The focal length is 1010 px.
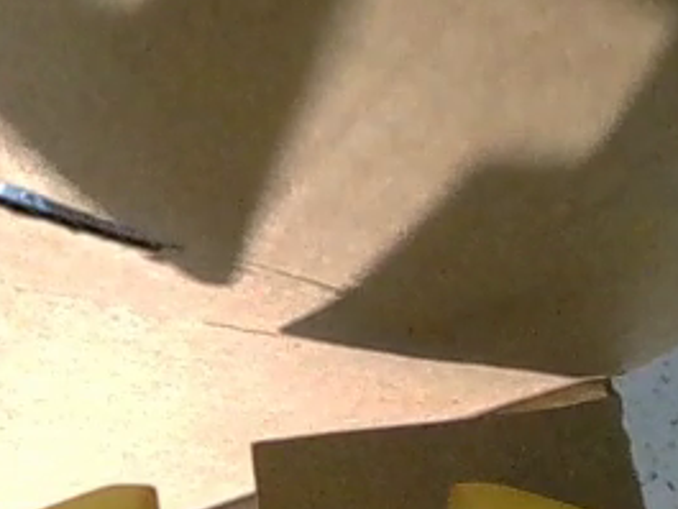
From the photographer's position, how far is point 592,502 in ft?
0.334

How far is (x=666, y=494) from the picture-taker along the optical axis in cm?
30.3

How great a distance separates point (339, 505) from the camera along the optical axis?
102mm

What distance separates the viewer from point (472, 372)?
0.340 feet
